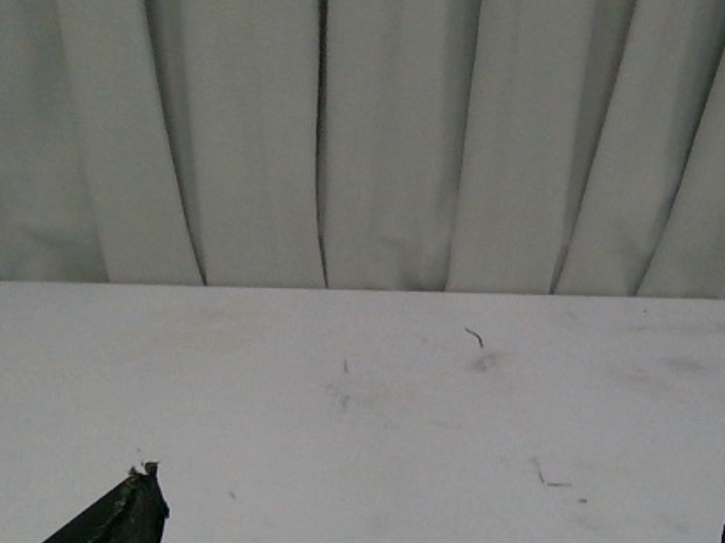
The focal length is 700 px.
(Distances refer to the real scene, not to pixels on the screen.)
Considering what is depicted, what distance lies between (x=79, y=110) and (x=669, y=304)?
57.9 cm

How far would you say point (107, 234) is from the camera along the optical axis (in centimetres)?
67.6

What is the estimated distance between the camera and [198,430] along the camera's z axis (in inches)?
20.03

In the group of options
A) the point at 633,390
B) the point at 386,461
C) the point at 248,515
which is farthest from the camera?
the point at 633,390

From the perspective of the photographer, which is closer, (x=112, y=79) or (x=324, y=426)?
(x=324, y=426)

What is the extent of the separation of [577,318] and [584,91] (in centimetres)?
21.0

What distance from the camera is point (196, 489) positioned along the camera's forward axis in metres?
0.453

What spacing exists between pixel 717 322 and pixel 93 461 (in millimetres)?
567

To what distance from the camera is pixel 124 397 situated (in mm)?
546

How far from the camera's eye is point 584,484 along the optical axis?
461mm

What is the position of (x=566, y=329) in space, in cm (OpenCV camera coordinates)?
(19.0, 5.4, 64.5)

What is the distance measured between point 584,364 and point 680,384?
0.259ft

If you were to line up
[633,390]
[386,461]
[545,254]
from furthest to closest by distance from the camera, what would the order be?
[545,254]
[633,390]
[386,461]

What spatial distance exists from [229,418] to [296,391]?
0.058 meters

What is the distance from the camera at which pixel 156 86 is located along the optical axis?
594 millimetres

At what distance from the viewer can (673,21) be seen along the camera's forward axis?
552 millimetres

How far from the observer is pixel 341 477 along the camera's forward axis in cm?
46.5

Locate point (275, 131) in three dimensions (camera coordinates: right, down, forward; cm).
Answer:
(-7.5, -11.9, 61.3)

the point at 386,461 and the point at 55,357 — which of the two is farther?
the point at 55,357

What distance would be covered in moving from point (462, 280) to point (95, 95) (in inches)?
14.59

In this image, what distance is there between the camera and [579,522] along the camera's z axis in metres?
0.429

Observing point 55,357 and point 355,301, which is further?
point 355,301

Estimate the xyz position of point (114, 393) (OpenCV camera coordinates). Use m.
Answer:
(-0.197, 0.097, 0.548)
